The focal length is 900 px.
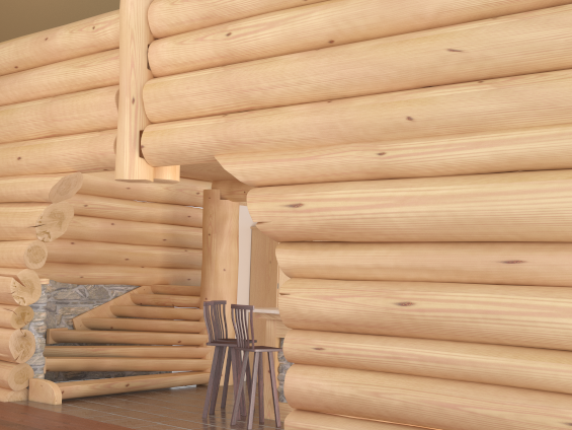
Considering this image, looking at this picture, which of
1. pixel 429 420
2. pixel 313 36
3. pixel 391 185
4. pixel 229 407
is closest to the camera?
pixel 429 420

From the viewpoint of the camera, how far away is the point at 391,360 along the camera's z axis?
7138 millimetres

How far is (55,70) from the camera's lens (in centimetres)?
1067

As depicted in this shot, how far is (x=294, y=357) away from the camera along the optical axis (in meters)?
7.83

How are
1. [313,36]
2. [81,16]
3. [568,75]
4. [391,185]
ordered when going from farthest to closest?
[81,16], [313,36], [391,185], [568,75]

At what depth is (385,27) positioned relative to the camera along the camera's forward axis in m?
7.62

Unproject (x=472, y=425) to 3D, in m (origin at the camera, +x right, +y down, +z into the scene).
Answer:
(1.39, 1.56, 6.61)

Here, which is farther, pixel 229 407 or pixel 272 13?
pixel 229 407

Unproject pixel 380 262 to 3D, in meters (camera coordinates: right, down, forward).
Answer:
(0.78, 0.39, 7.39)

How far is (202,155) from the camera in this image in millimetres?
8897

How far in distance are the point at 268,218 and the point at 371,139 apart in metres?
1.20

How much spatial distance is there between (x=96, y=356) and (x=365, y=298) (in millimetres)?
6169

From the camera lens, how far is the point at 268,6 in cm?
851

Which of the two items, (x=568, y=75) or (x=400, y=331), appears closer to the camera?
(x=568, y=75)

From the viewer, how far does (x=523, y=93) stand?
6572 millimetres

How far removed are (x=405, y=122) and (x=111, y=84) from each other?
4.13 meters

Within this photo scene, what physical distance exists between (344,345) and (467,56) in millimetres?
2507

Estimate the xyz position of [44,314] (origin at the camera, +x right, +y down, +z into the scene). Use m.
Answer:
(-3.05, 1.25, 11.22)

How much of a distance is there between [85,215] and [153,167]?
3973 mm

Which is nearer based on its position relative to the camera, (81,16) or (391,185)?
(391,185)

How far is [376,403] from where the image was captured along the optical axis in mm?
7146

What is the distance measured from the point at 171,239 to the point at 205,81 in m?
5.87

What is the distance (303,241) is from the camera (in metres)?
8.11
